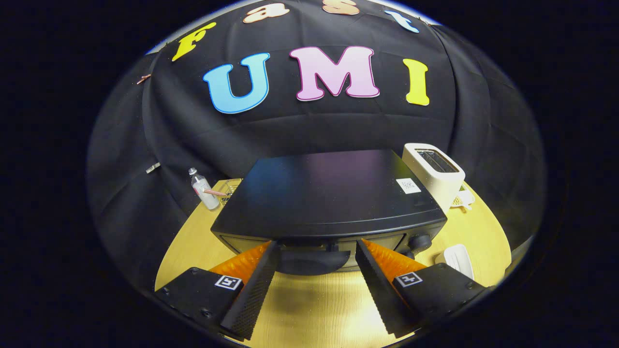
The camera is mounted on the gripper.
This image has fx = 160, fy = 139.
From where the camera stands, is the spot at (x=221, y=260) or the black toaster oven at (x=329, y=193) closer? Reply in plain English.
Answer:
Looks like the black toaster oven at (x=329, y=193).
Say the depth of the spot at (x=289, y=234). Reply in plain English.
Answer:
Somewhere near 0.148 m.
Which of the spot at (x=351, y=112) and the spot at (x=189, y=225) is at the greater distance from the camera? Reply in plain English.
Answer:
My answer is the spot at (x=351, y=112).
